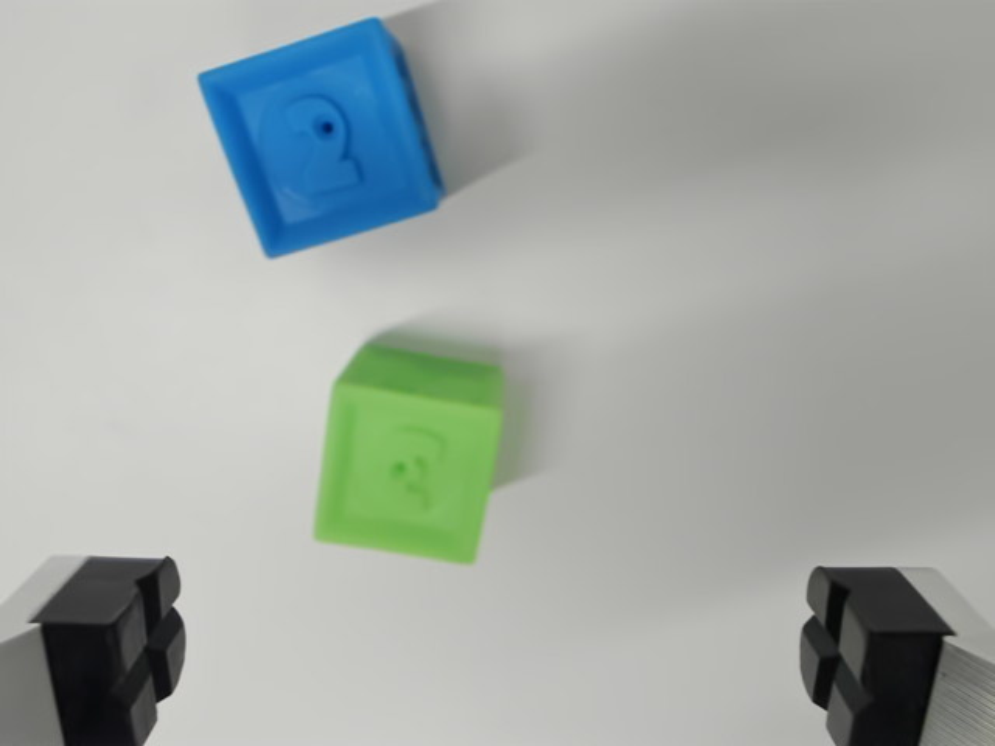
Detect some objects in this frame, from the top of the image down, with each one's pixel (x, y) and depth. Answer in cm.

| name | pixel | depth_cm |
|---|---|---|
| blue cube block | [324, 139] | 22.6 |
| green cube block | [412, 443] | 25.0 |

